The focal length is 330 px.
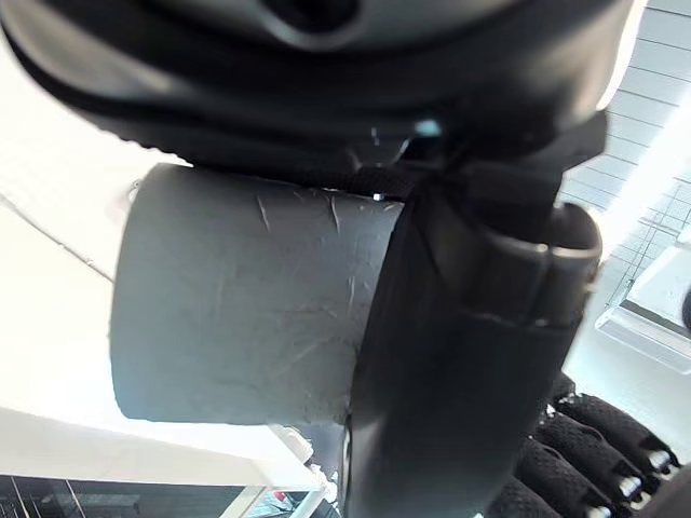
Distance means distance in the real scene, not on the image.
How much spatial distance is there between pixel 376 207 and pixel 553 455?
0.14 m

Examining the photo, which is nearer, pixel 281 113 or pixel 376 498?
pixel 281 113

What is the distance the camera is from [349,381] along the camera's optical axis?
0.08m

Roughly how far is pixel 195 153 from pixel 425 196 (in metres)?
0.04

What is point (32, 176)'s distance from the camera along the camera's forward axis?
585mm

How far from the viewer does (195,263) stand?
0.07m

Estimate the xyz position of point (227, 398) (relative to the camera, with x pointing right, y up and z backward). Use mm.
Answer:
(-28, -27, -70)

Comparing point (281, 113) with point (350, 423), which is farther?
point (350, 423)

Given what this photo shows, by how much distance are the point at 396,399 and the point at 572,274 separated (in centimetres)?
3.8

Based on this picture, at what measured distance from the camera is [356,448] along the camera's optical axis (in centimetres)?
7.5

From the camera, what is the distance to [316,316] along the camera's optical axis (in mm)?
72

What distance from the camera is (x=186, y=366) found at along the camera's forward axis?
0.07 meters

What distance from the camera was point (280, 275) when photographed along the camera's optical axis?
0.07 m

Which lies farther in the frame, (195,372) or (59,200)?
(59,200)

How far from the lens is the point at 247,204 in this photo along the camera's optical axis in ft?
0.23

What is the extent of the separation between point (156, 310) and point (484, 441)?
6.8 centimetres

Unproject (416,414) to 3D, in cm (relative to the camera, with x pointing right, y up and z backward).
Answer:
(1.1, -2.7, -6.1)
